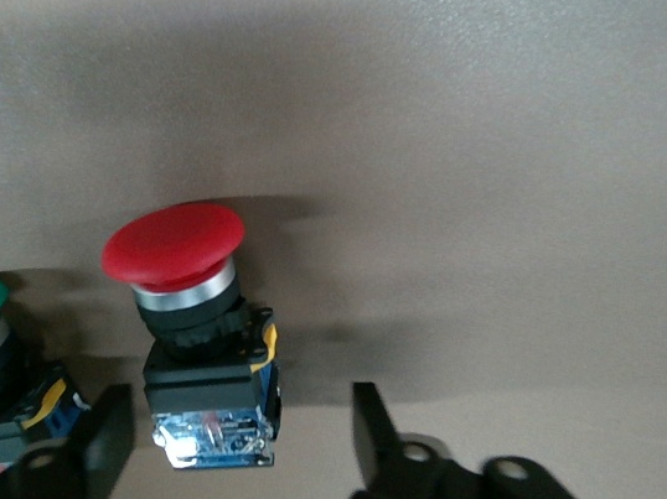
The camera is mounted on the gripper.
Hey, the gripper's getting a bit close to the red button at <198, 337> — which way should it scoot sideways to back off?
right
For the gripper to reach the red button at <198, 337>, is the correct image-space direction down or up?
up
